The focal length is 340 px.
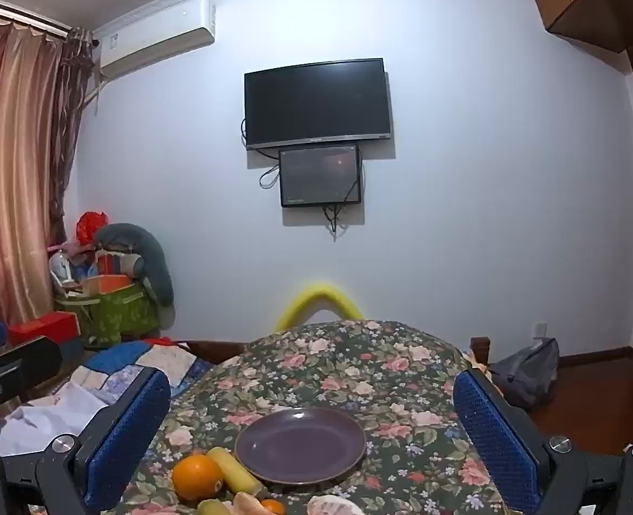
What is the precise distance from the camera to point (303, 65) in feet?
5.059

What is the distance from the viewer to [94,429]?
68 mm

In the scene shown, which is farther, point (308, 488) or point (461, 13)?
point (461, 13)

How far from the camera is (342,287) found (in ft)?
5.677

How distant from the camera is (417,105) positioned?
154.7 cm

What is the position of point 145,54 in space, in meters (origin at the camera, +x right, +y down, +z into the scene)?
(-1.069, -1.307, 1.647)

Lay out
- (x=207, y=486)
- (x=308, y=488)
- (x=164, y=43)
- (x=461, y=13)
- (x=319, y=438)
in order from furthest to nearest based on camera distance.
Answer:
1. (x=164, y=43)
2. (x=461, y=13)
3. (x=319, y=438)
4. (x=308, y=488)
5. (x=207, y=486)

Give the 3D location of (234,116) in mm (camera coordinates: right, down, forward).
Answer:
(-446, -776, 1702)

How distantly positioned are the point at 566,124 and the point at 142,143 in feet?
8.210

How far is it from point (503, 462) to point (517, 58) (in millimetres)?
2084

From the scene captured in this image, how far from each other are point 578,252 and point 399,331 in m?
1.420

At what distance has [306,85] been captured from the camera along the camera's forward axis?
61.16 inches

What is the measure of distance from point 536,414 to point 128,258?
227.8 centimetres

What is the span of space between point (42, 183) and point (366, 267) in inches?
79.96

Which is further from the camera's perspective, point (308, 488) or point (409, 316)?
point (409, 316)

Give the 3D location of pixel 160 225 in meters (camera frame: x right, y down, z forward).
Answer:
(-0.917, -0.200, 1.839)

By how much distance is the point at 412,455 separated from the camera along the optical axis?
0.416m

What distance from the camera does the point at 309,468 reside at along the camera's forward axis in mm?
397

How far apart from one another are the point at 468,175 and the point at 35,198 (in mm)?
2421

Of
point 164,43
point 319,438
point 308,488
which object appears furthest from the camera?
point 164,43

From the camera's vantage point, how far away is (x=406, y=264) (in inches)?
65.49

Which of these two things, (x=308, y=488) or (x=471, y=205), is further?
(x=471, y=205)

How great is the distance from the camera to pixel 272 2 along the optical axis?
1571mm
